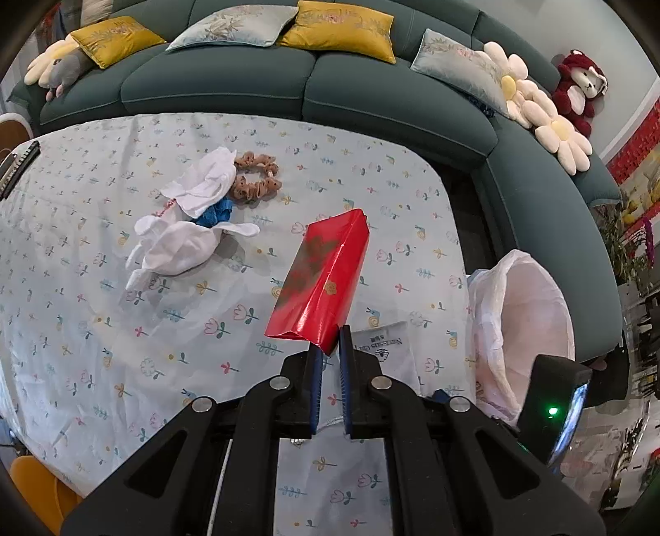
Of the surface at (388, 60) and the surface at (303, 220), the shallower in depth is the surface at (303, 220).
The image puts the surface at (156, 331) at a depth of 19.5 centimeters.
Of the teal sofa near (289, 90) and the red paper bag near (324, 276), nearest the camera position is the red paper bag.
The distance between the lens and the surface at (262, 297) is 23.3 centimeters.
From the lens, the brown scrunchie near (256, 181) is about 29.5 centimeters away.
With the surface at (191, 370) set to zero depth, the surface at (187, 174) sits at 7.0 centimeters.
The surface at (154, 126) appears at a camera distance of 31.0 centimeters.
